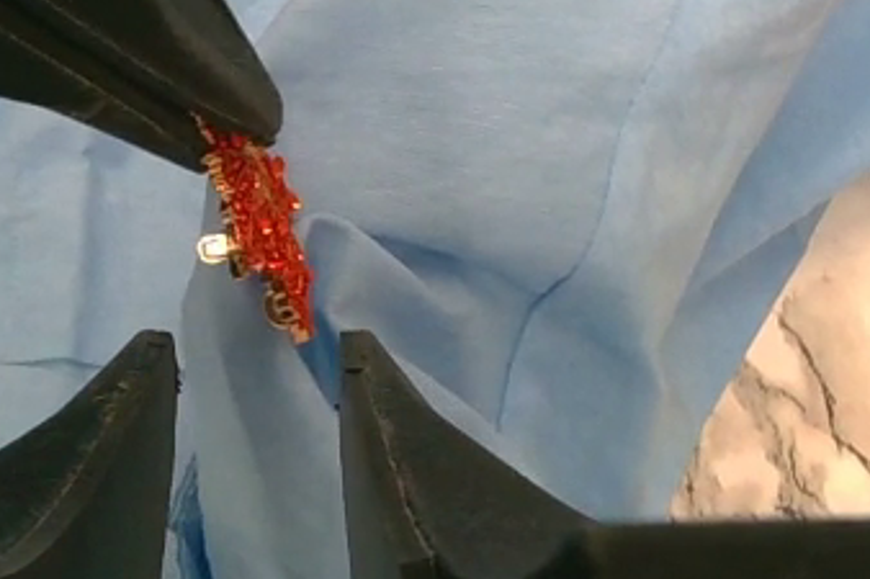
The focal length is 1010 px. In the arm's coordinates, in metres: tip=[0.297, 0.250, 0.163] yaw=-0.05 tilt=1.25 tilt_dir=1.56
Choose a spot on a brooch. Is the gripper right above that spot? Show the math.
Brooch: at (253, 227)
Spot straight below the gripper: (276, 388)
Gap right in the picture: about 0.001 m
Gap up in the picture: about 0.017 m
Picture right, in the arm's axes = (cos(yaw), sin(yaw)) = (cos(-0.05), sin(-0.05)) = (0.999, -0.050)
Picture up, in the arm's axes = (-sin(yaw), cos(yaw)) = (0.050, 0.999)
Move = gap right * picture right + gap up * picture up = 0.001 * (0.999, -0.050) + 0.017 * (0.050, 0.999) = (0.002, 0.017) m
Goal = tip + move = (0.297, 0.250) + (0.002, 0.017) = (0.299, 0.267) m
Distance to move = sqrt(0.002^2 + 0.017^2) = 0.017 m
Lined up (within 0.02 m)? 0.017 < 0.02, so yes
